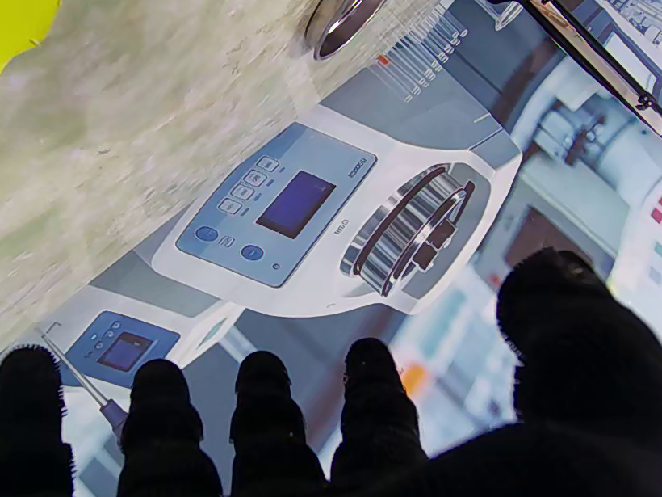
Q: Which has the lower depth value, pixel (x=356, y=154) or pixel (x=190, y=152)?
A: pixel (x=190, y=152)
Q: Which has the lower depth value, pixel (x=253, y=77) or pixel (x=594, y=86)?
A: pixel (x=253, y=77)
Q: Which has the lower depth value, pixel (x=414, y=26) or pixel (x=49, y=235)?
A: pixel (x=49, y=235)
Q: In this picture, how far from the camera is pixel (x=446, y=201)?
A: ~83.6 centimetres
